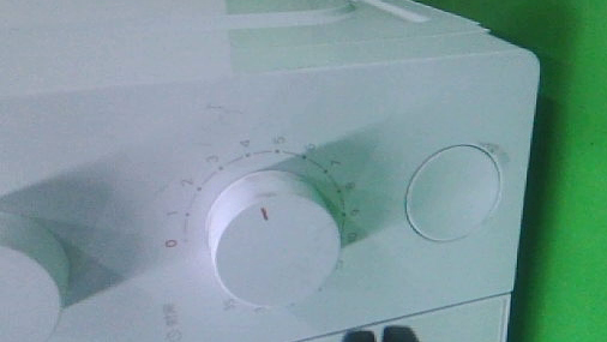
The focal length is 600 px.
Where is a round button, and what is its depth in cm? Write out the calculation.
Position in the image: (454, 193)
Opposite edges: (415, 230), (490, 155)
Apparent span = sqrt((490 - 415)^2 + (230 - 155)^2) = 106 px
Actual span: about 3.4 cm
Distance = focal length * actual span / apparent span = 600 * 3.4 / 106 = 19.2 cm
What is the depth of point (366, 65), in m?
0.17
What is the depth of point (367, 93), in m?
0.17
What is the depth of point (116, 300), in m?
0.18
